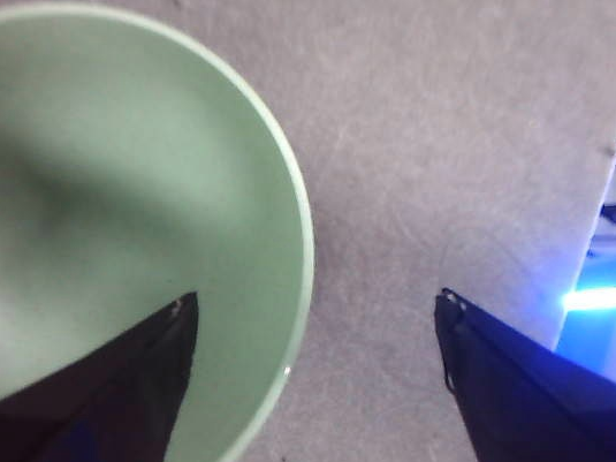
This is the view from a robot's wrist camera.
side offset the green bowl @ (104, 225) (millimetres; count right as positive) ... -97
